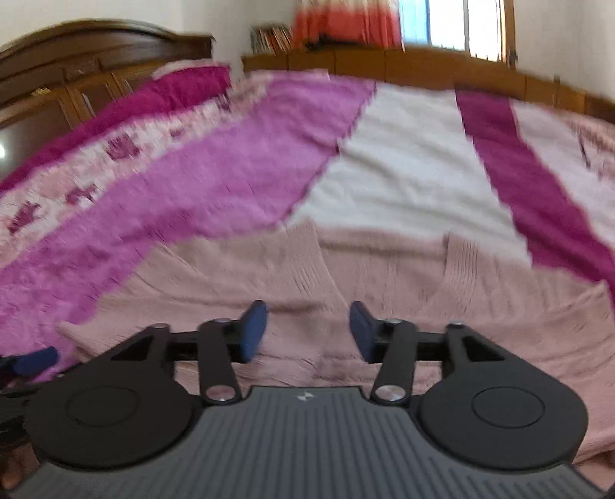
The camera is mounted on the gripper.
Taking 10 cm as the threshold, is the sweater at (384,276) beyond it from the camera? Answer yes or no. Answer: yes
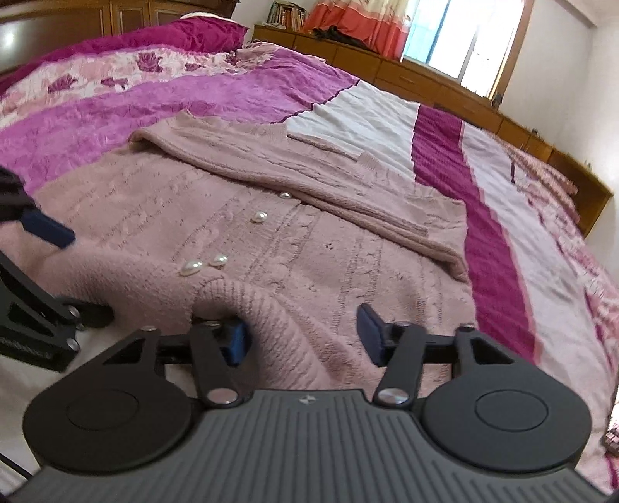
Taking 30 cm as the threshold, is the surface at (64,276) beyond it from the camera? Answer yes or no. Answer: no
